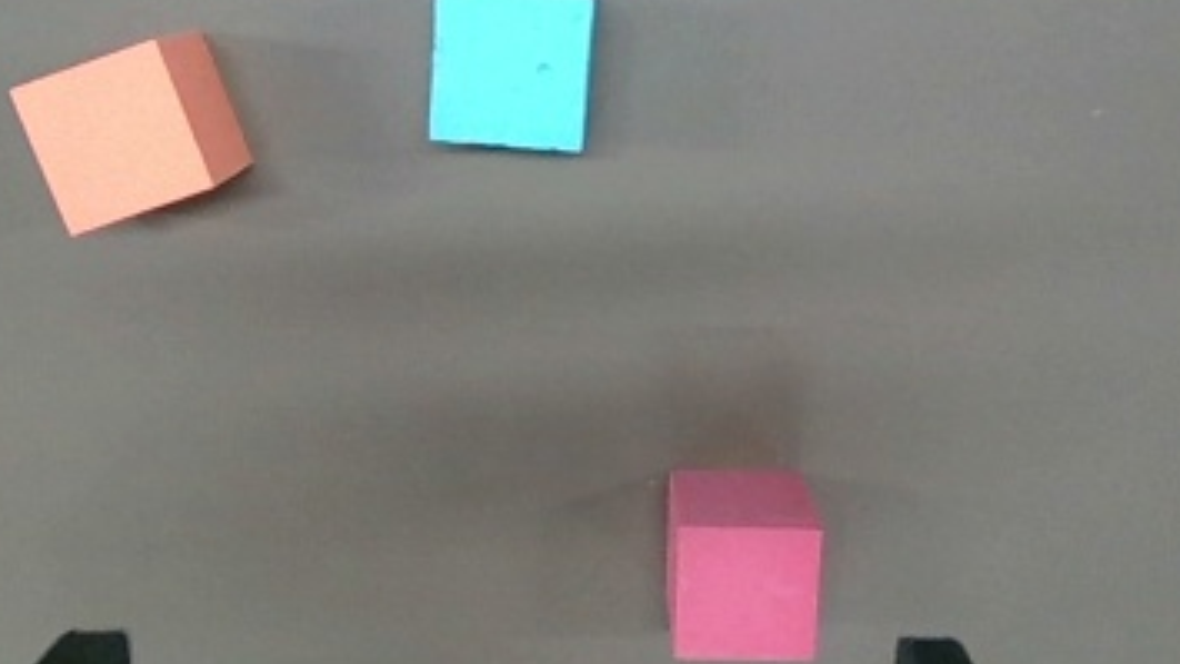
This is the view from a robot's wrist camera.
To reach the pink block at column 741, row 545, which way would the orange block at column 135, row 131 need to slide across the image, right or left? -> right
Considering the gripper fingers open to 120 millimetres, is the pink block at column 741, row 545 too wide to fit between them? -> nope
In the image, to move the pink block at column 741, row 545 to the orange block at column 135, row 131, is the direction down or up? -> up
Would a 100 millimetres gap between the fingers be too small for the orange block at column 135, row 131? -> nope
